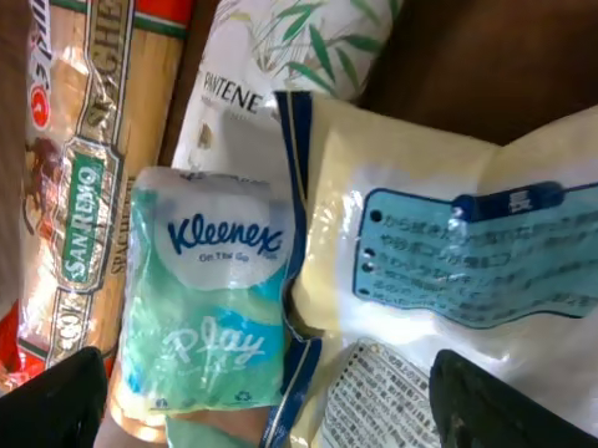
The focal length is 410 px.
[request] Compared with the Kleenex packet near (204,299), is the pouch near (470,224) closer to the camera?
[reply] yes
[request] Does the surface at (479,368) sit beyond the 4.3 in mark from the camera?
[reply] no
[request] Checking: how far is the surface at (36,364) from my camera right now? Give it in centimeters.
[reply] 21.1 cm
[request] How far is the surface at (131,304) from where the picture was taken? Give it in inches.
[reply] 4.2 in
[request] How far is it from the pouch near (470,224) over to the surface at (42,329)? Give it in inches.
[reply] 8.4 in
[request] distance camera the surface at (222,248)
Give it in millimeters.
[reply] 104 mm
